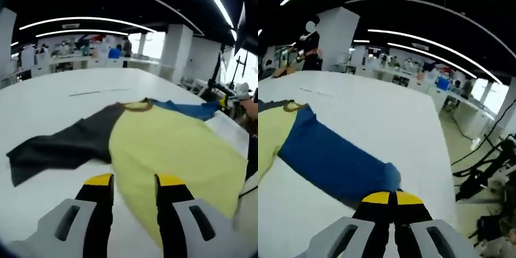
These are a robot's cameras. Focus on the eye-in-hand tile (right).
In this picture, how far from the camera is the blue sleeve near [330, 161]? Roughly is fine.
0.2 m
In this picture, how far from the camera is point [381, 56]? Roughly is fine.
4.1 m
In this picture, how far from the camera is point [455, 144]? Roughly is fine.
1.9 m
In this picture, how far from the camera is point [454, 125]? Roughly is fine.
2.7 m
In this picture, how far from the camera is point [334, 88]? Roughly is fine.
0.5 m
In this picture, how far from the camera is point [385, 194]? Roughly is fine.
0.1 m
